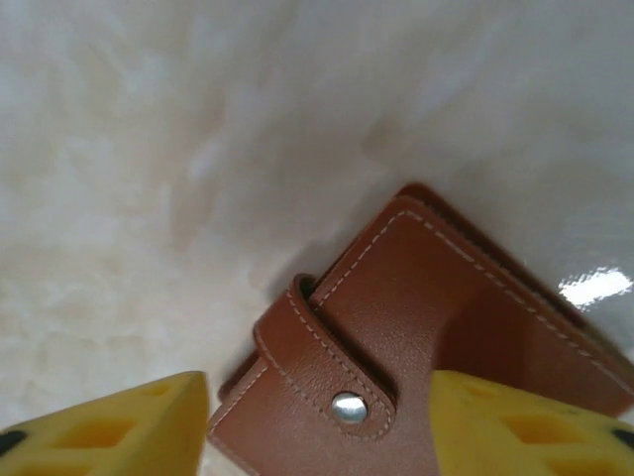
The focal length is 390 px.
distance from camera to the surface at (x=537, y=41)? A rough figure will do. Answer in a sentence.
The distance between the camera and the surface at (x=537, y=41) comes out to 9 cm.
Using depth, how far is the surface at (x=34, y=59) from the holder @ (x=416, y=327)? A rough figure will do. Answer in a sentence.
From the surface at (x=34, y=59) to the holder @ (x=416, y=327) it is 14 cm.
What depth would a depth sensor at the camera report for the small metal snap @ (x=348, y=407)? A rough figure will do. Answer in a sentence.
The camera is separated from the small metal snap @ (x=348, y=407) by 10 cm.
